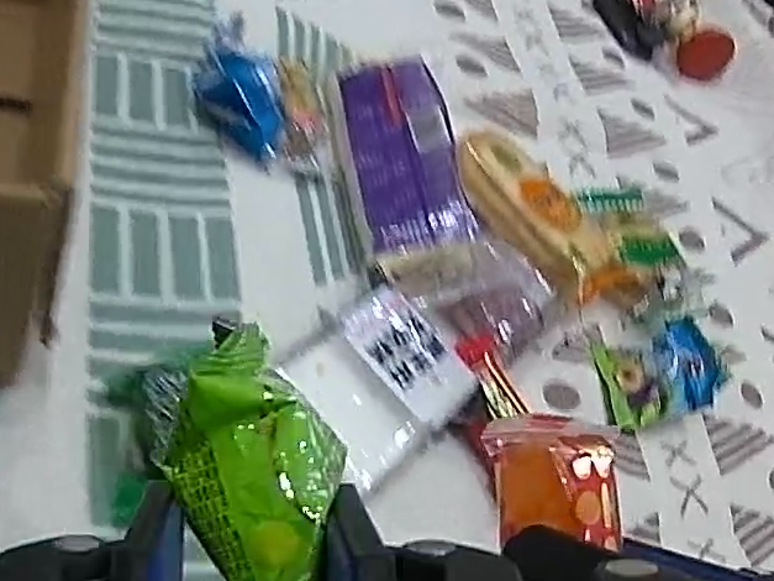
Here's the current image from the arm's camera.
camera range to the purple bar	38 cm
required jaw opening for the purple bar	5 cm
